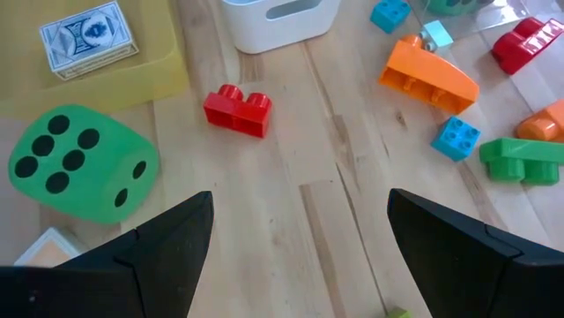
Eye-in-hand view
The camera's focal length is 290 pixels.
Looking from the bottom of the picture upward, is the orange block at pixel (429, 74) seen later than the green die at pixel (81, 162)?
yes

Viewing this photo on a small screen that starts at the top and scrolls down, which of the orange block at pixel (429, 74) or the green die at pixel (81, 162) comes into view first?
the orange block

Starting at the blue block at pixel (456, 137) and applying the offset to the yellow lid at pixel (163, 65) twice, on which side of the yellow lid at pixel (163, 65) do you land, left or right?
left

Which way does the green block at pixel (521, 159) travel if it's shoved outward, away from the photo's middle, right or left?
right

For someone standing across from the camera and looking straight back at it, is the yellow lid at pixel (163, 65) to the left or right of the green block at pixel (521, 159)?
right

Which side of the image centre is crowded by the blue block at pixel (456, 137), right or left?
right

